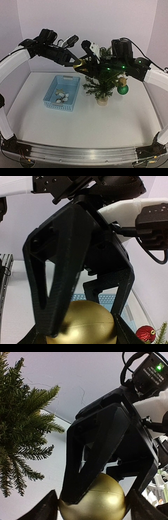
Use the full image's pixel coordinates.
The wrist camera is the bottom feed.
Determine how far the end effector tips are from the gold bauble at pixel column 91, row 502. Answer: Looks like 1.0 in.
